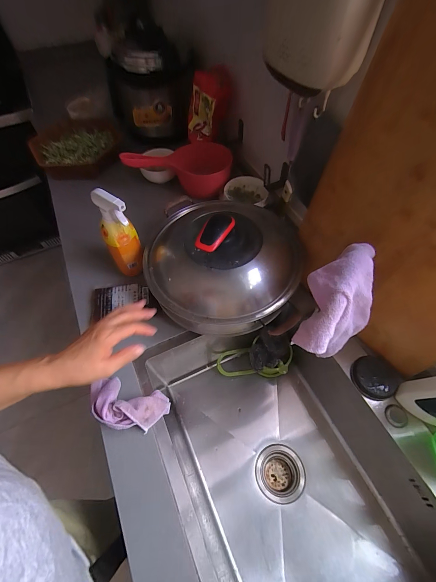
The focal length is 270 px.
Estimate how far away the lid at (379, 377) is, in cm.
53.3
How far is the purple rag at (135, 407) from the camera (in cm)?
49.1
